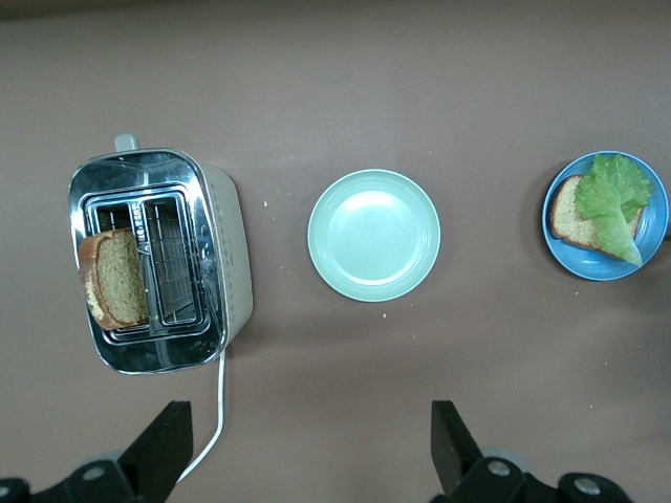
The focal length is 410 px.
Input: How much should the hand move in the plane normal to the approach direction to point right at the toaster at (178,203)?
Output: 6.4 inches to the left, 3.7 inches up
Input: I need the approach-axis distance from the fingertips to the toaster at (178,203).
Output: about 11.0 inches
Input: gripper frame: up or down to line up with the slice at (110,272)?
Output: up
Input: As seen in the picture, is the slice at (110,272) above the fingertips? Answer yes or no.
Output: yes
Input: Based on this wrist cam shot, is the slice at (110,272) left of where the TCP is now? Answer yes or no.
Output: yes
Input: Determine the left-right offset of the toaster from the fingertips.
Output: 6.4 inches to the left
